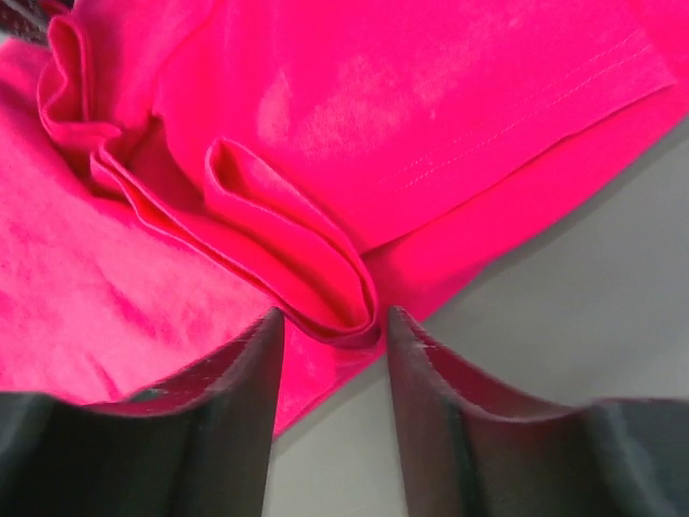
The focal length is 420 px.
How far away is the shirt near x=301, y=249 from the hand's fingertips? Estimated at 30 mm.
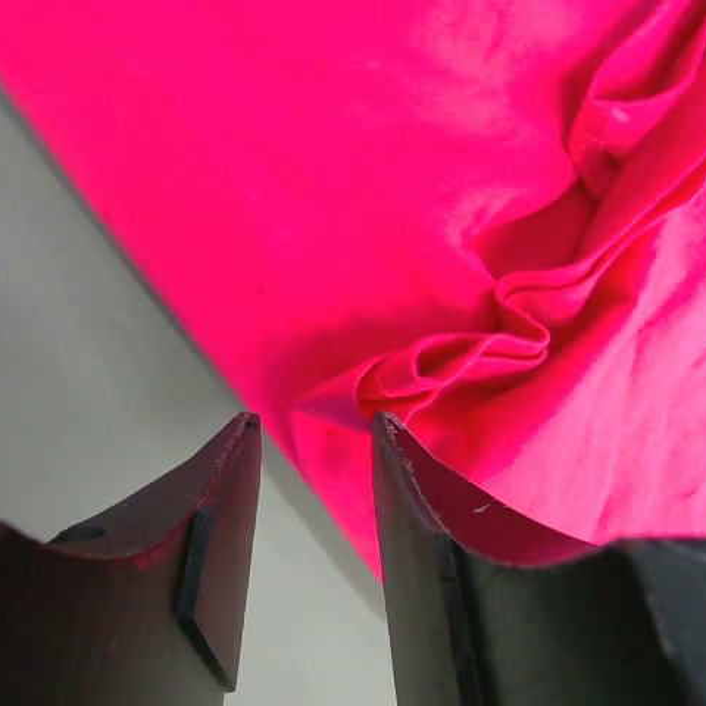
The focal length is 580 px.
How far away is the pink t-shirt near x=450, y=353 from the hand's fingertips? Estimated at 44 mm.
